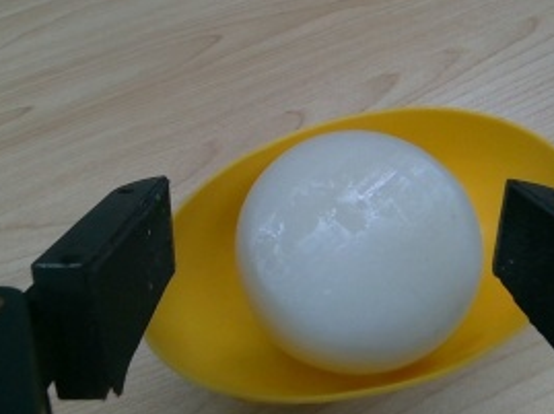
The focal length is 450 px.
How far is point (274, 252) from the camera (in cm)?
11.2
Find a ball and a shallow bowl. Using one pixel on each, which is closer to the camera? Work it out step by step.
Ball: at (359, 248), depth ≈ 11.0 cm
Shallow bowl: at (513, 153), depth ≈ 13.8 cm
Comparison: 11.0 < 13.8
Closer: ball
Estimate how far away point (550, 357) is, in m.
0.157
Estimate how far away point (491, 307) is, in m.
0.120
